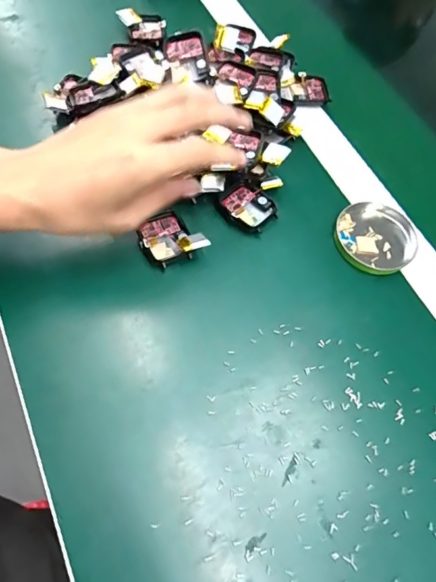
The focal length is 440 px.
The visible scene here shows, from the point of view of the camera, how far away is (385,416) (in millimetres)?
305

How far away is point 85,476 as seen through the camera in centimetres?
26.7

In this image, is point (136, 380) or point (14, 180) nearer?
point (14, 180)

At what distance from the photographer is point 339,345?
1.067 ft

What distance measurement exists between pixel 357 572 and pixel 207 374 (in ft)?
0.476

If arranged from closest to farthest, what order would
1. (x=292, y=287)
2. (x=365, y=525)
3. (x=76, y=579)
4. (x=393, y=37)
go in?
(x=76, y=579)
(x=365, y=525)
(x=292, y=287)
(x=393, y=37)

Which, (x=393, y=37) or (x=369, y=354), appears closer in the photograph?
(x=369, y=354)

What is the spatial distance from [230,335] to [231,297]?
3.0cm

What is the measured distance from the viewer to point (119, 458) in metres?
0.275

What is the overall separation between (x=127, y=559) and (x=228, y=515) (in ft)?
0.204

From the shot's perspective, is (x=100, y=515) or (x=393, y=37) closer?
(x=100, y=515)

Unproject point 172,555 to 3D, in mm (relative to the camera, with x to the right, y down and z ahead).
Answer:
(-26, 152, 255)

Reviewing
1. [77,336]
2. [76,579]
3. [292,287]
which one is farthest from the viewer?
[292,287]

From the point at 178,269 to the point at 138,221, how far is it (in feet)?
0.190

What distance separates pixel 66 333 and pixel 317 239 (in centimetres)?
21.1

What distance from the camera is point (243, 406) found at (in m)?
0.298

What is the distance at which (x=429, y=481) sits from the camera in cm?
28.9

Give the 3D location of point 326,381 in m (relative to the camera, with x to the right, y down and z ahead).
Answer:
(0.075, 0.063, 0.311)

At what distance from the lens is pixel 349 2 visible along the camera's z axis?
113.5 centimetres

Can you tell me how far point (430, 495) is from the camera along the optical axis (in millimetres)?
285

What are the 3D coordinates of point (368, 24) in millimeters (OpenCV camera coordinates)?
(393, -696, 1164)

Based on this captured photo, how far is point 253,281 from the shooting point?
342 mm
